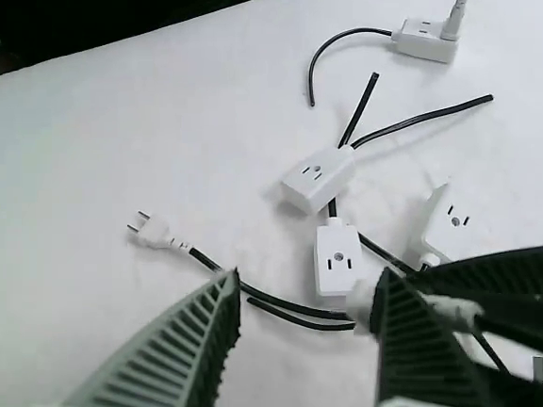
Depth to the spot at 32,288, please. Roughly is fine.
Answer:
26 cm
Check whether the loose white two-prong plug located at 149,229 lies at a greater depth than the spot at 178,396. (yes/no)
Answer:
Yes
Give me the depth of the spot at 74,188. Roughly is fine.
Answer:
28 cm
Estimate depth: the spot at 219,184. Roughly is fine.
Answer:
28 cm
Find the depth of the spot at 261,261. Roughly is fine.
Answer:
26 cm
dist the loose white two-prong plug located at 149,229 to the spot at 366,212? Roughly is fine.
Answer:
13 cm
